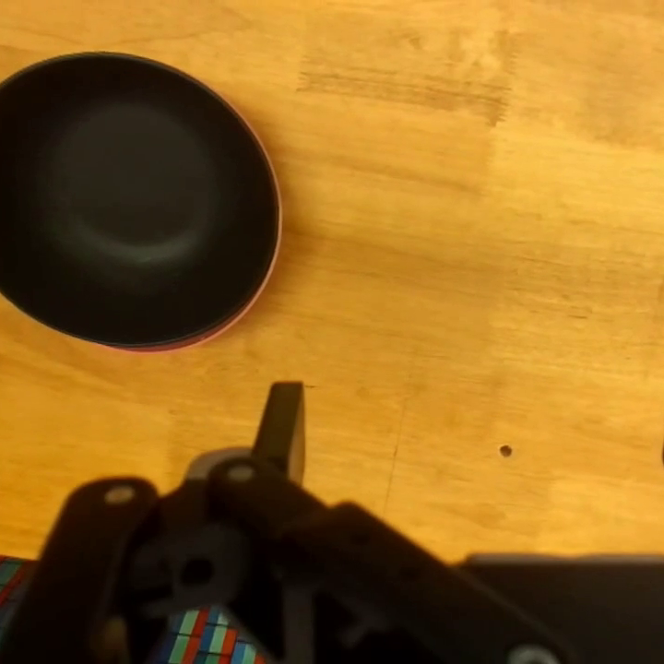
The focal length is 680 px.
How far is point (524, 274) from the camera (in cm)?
46.7
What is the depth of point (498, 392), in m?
0.49
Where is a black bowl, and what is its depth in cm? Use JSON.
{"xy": [122, 183], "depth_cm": 44.7}
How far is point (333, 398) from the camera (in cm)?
49.3
